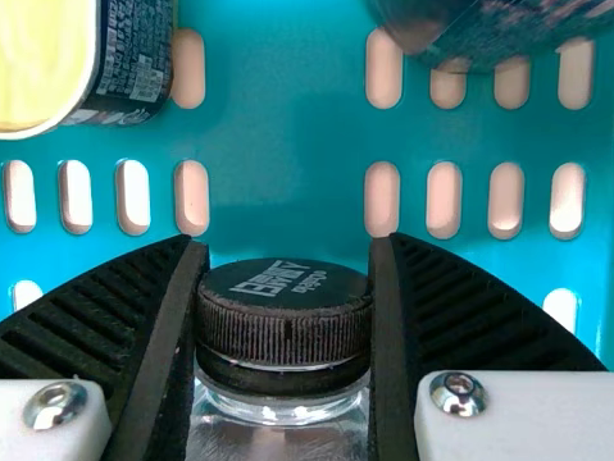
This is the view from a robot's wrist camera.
In terms of distance to the camera, which is greater: the black ribbed cap at (283, 316) or the spot at pixel (16, 146)? The spot at pixel (16, 146).
What's the camera's distance to the spot at pixel (107, 441)? Roughly is fine. Spell it out. Three inches.
Which object has the greater depth, the spot at pixel (608, 415) or the spot at pixel (86, 41)? The spot at pixel (86, 41).
Guess how far the spot at pixel (307, 58) is from the lens. Roughly is fine. Spell it out. Six inches.
